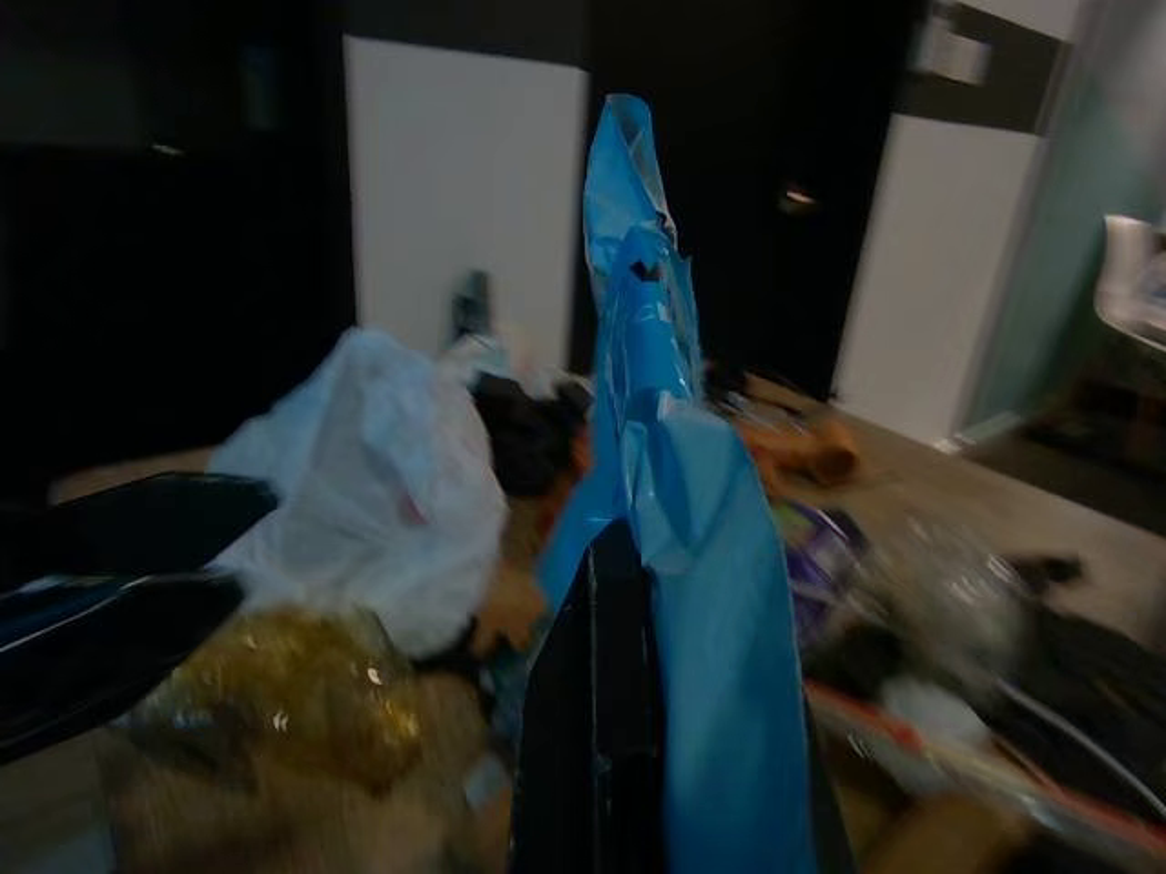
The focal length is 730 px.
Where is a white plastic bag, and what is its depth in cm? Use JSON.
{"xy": [374, 454], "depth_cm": 38.4}
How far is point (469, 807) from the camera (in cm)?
30.9
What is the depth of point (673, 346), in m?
0.117
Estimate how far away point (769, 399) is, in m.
0.763
